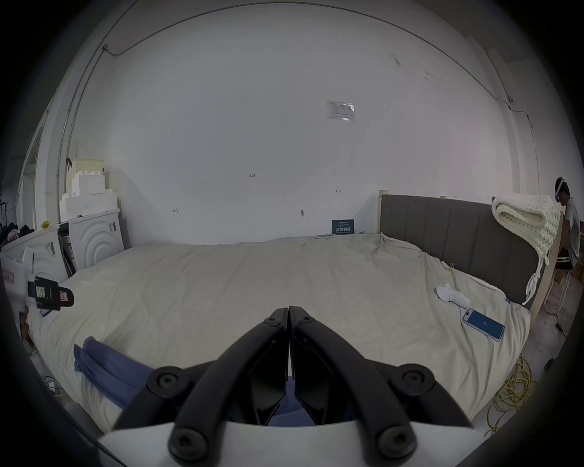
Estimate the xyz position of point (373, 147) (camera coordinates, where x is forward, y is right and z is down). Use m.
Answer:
(1.142, 0.629, -0.669)

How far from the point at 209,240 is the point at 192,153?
2.212 ft

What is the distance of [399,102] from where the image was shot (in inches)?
41.14

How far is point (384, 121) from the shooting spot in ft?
3.58

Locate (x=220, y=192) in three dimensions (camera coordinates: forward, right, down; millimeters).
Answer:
(1139, -512, -295)

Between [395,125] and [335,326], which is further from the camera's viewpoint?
[395,125]

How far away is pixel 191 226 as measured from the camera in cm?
117.2

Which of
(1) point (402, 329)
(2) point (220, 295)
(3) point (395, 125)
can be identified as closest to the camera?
(1) point (402, 329)

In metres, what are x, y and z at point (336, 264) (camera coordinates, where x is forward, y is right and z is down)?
(0.724, 0.193, 0.132)

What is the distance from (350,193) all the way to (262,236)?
2.353 feet

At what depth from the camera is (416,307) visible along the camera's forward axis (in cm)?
38.6

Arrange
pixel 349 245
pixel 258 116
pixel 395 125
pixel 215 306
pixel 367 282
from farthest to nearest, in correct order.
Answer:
pixel 395 125 → pixel 258 116 → pixel 349 245 → pixel 367 282 → pixel 215 306

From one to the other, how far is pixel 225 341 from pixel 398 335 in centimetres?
40.5

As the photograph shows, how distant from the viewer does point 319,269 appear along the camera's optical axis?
688 millimetres

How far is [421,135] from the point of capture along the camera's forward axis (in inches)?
44.27

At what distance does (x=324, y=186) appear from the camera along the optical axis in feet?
3.90

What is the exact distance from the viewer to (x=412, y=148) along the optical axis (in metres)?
1.15

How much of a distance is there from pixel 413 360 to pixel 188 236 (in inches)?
56.60

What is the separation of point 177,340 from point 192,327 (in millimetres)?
58

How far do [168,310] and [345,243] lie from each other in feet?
3.03

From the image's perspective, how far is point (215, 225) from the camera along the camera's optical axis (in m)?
1.18

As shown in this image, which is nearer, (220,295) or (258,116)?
(220,295)

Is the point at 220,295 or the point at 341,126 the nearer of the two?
the point at 220,295
